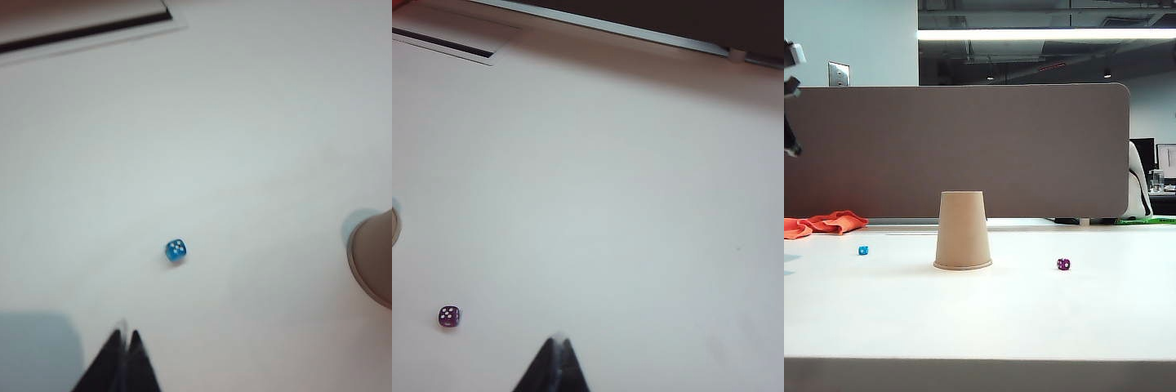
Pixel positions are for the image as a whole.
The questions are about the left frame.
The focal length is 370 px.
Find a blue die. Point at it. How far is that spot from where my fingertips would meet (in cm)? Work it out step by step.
Where the fingertips would meet: pixel (124, 345), depth ≈ 9.5 cm
Blue die: pixel (175, 250), depth ≈ 25.6 cm
Forward = object depth - fingertip depth = 25.6 - 9.5 = 16.1 cm
Right of the fingertips ≈ 2.0 cm
Down from the fingertips ≈ 0.0 cm
Total distance = sqrt(forward^2 + right^2 + down^2) = sqrt(16.1^2 + 2.0^2 + 0.0^2) = 16.2 cm
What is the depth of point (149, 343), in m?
0.24
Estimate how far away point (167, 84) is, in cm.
34.2
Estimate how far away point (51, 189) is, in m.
0.28
